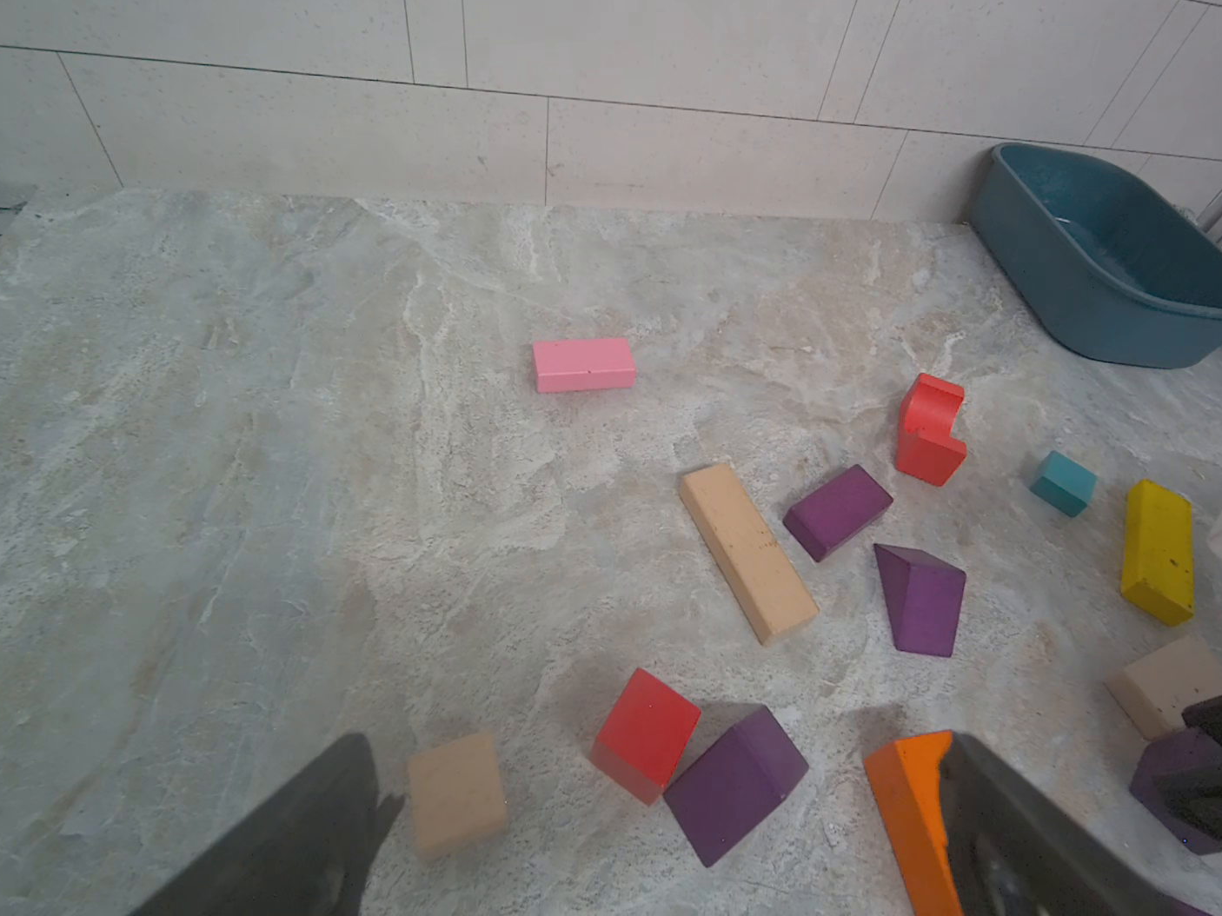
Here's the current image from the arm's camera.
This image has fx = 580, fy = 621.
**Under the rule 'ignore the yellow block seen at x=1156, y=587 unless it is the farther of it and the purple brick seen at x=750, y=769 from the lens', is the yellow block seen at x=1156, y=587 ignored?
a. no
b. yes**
a

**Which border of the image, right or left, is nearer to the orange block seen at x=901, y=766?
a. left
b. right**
b

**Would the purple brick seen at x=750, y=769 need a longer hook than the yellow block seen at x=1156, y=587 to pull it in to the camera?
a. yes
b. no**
b

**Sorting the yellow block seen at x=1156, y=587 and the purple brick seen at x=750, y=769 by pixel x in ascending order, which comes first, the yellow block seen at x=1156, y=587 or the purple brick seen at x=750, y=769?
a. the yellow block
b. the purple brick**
b

